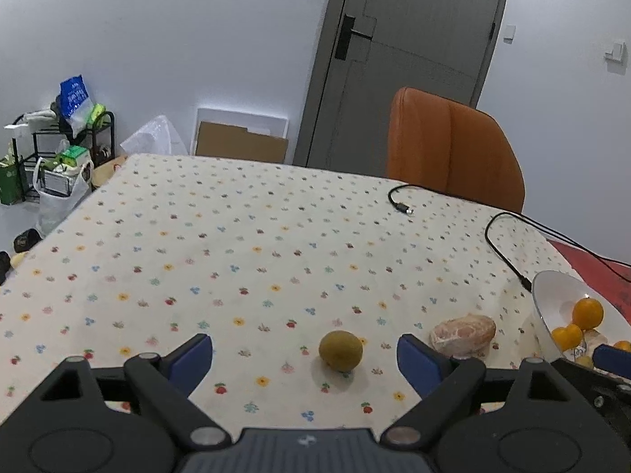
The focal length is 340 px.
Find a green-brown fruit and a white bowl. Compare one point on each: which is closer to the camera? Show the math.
Green-brown fruit: at (340, 349), depth: about 20.5 cm
White bowl: at (555, 291), depth: about 31.2 cm
Comparison: 20.5 < 31.2
Closer to the camera: green-brown fruit
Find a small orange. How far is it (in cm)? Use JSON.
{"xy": [587, 315], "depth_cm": 27.5}
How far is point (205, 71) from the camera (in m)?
1.391
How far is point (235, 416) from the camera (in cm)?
17.2
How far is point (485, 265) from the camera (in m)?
0.368
